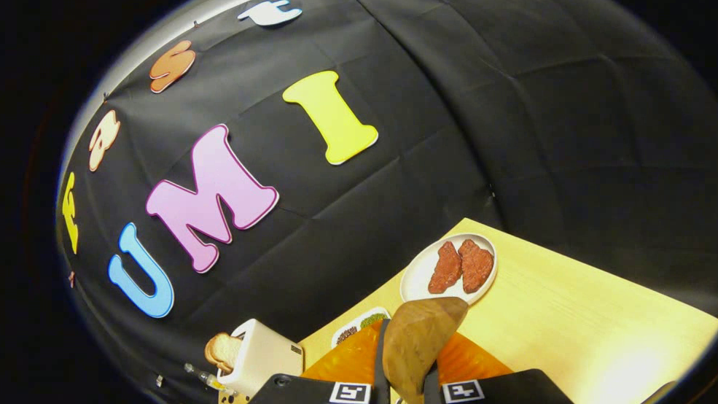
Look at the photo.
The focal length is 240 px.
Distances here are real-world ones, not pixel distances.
Question: Compute the norm of the vector from the spot at 229,119 to the spot at 394,47. Use a full sentence.
Answer: The direct distance between the spot at 229,119 and the spot at 394,47 works out to 64.2 centimeters.

Question: Nearer to camera: the spot at 254,303, or the spot at 570,138? Use a full sentence.
Answer: Weighing the spot at 254,303 against the spot at 570,138 for camera distance, the nearer is the spot at 570,138.

Question: what is distance of the spot at 520,146 to the camera
Use a full sentence.
Answer: Seen from the camera, the spot at 520,146 lies at a depth of 56.6 centimeters.

Question: Depth of the spot at 232,103 from the viewer? Use a full sentence.
Answer: Looking through the camera, the spot at 232,103 is about 54.9 centimeters away.

Question: What depth does the camera see the spot at 394,47 at? Tell me briefly.
Answer: The spot at 394,47 sits 70.0 centimeters from the camera.

Question: what is distance of the spot at 229,119 to the camera
Use a full sentence.
Answer: The spot at 229,119 has a depth from the camera of 54.7 centimeters.

Question: Estimate the camera's range to the spot at 326,114. Use a full sentence.
Answer: Looking through the camera, the spot at 326,114 is about 63.4 centimeters away.

